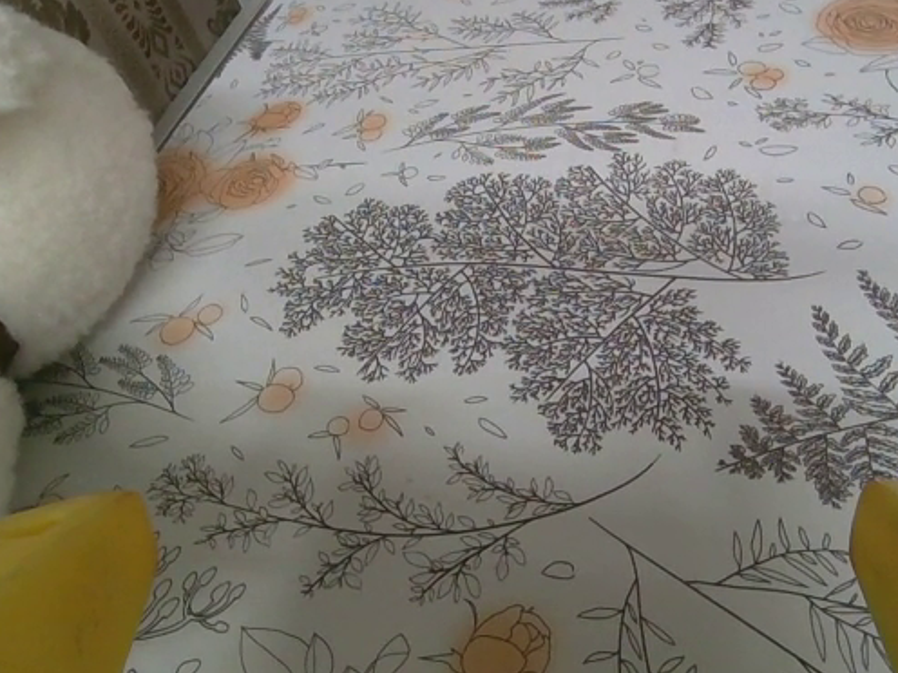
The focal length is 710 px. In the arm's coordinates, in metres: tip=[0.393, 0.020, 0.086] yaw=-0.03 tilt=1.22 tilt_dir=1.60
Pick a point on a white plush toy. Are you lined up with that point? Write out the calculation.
White plush toy: at (28, 143)
Spot straight below the gripper: (553, 661)
Gap right in the picture ≈ -0.113 m
Gap up in the picture ≈ 0.098 m
Picture right, in the arm's axes = (cos(yaw), sin(yaw)) = (cos(-0.03), sin(-0.03)) = (1.000, -0.030)
Picture up, in the arm's axes = (-sin(yaw), cos(yaw)) = (0.030, 1.000)
Move = gap right * picture right + gap up * picture up = -0.113 * (1.000, -0.030) + 0.098 * (0.030, 1.000) = (-0.110, 0.101) m
New position = tip + move = (0.393, 0.020) + (-0.110, 0.101) = (0.283, 0.121) m
Distance to move = sqrt((-0.110)^2 + 0.101^2) = 0.149 m
Lined up (within 0.02 m)? 0.149 >= 0.02, so no
